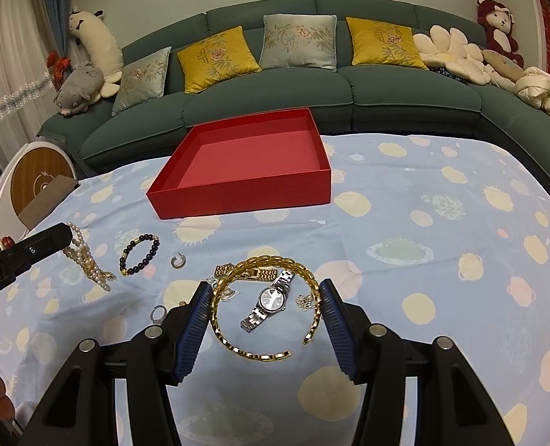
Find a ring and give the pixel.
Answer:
[158,313]

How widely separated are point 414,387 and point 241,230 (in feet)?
0.78

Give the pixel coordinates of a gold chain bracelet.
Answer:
(267, 260)

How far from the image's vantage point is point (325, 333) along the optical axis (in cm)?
18.1

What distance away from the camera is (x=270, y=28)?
1.02m

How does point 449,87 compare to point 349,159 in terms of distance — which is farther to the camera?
point 449,87

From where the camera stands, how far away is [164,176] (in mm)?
336

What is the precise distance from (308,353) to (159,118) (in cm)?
108.1

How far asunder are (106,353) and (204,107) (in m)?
1.00

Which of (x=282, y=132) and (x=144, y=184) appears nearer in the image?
(x=144, y=184)

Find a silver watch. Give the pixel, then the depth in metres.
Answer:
(270, 300), 0.206 metres

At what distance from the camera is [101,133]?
0.97 meters

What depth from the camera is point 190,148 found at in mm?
432

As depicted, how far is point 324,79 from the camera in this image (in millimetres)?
853

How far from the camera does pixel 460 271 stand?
19.1 centimetres

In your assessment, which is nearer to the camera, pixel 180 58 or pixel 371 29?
pixel 371 29

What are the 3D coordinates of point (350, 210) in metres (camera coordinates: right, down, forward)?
(0.091, -0.015, 0.280)

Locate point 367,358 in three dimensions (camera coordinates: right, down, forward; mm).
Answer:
(31, 45, 66)

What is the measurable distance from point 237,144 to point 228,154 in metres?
0.04

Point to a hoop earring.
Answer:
(178, 260)

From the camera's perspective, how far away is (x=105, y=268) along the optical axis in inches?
10.47
